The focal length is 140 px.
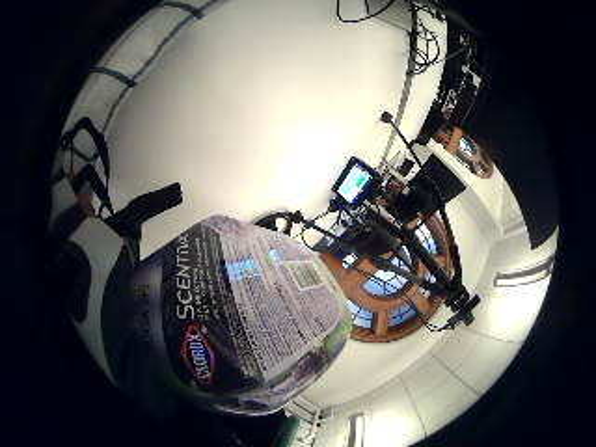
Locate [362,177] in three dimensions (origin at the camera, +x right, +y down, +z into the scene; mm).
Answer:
(175, -110, 386)

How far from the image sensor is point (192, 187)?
150mm

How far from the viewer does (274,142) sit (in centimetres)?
19.2

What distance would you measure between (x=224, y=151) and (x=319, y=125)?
16.7cm

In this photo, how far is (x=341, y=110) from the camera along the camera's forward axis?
22.7cm

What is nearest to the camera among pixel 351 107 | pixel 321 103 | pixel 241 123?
pixel 241 123

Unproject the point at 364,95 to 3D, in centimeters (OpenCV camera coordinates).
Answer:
(13.3, -25.9, 22.7)

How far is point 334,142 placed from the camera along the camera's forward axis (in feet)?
0.95

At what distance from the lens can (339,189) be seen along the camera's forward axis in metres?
0.45

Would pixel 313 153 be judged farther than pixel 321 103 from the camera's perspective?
Yes

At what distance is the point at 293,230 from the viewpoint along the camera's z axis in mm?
492

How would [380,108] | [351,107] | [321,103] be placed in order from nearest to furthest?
1. [321,103]
2. [351,107]
3. [380,108]

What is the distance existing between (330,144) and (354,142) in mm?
111

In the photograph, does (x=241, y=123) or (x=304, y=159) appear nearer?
(x=241, y=123)

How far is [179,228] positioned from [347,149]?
40.7 centimetres

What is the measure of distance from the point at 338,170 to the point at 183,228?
0.40 meters

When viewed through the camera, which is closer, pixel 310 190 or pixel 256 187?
pixel 256 187

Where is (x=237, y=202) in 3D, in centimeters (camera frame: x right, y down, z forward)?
(-11.0, -2.3, 22.5)

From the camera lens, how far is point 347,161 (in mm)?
397

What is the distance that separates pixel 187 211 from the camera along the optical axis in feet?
0.54

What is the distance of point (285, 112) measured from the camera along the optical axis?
165 millimetres

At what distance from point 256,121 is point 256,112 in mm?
12

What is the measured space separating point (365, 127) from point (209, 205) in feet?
1.35
